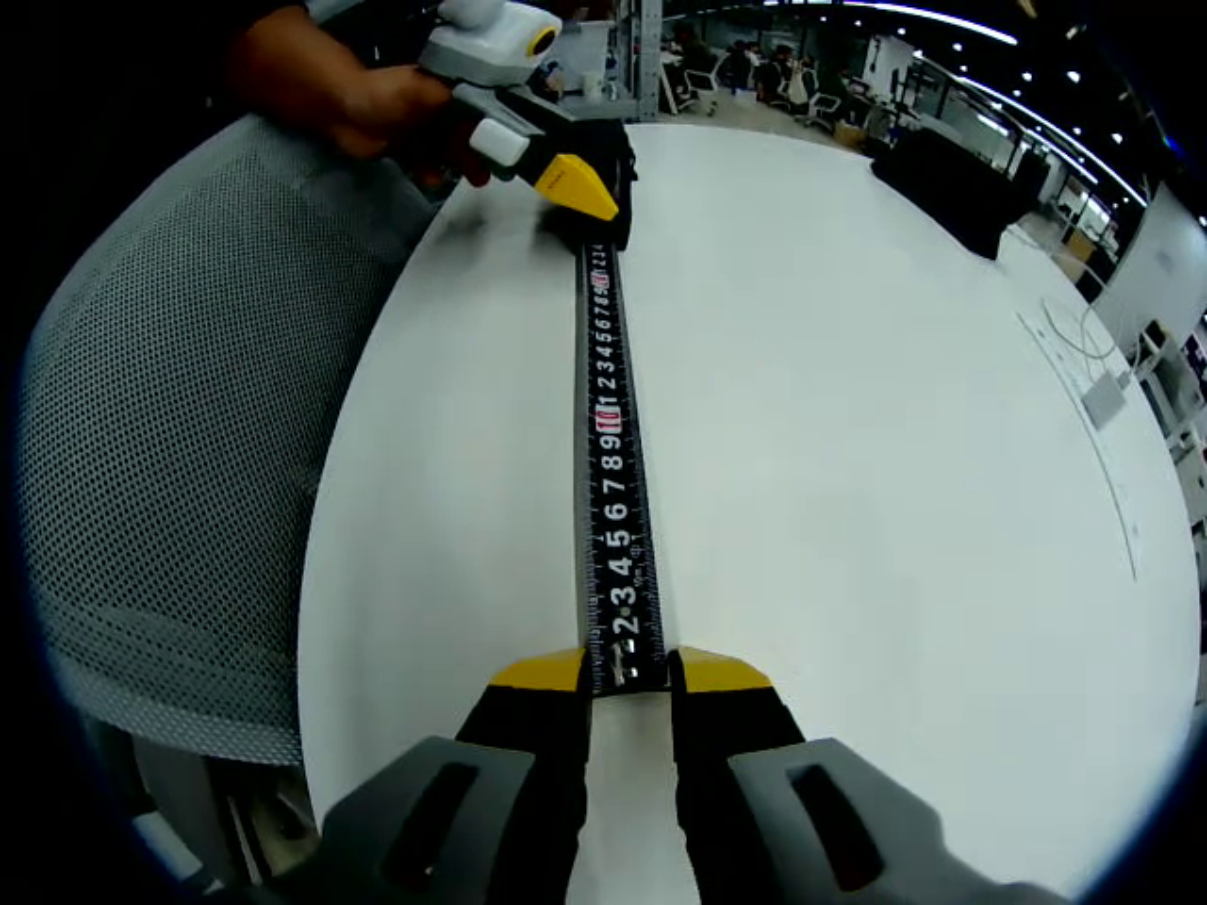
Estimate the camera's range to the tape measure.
Approx. 114 millimetres.
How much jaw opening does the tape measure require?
Approx. 24 millimetres.
